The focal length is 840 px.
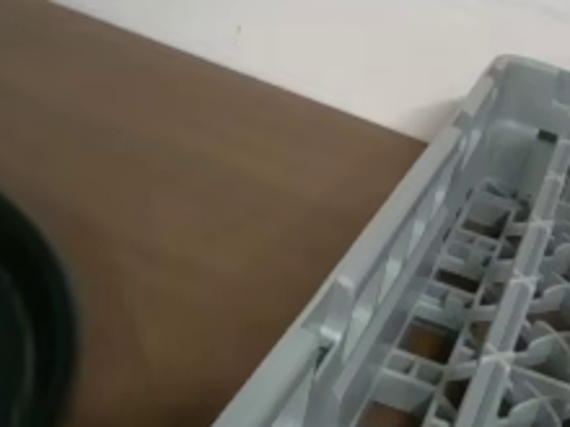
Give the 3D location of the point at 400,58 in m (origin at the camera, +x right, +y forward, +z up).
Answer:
(0.088, 0.633, 0.117)

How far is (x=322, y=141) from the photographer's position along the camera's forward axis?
612 mm

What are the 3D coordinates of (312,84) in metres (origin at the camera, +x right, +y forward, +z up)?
(0.024, 0.674, 0.101)

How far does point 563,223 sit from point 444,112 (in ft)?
0.48

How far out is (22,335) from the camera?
14.83 inches

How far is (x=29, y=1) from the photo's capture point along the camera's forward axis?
0.74 metres

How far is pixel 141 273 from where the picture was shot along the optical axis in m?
0.44

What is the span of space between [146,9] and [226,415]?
55.9 cm

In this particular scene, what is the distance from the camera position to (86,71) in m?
0.64

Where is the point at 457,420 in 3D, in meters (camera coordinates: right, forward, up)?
(0.071, 0.340, -0.086)

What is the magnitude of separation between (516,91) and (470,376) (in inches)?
9.22

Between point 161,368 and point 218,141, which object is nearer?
point 161,368

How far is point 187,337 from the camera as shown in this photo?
1.302 feet

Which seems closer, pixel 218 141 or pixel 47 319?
pixel 47 319

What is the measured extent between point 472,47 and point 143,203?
0.864 ft

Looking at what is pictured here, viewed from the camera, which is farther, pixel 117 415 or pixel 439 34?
pixel 439 34

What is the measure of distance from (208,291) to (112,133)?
17.3cm

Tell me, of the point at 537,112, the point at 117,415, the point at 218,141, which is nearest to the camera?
the point at 117,415

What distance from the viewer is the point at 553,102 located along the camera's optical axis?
533 mm

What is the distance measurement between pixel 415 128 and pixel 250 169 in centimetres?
15.9

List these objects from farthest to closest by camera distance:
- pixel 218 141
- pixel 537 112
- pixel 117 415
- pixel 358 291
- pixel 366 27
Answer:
pixel 366 27, pixel 218 141, pixel 537 112, pixel 117 415, pixel 358 291

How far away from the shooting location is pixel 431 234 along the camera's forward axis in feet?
1.31

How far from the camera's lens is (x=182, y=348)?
0.39 m
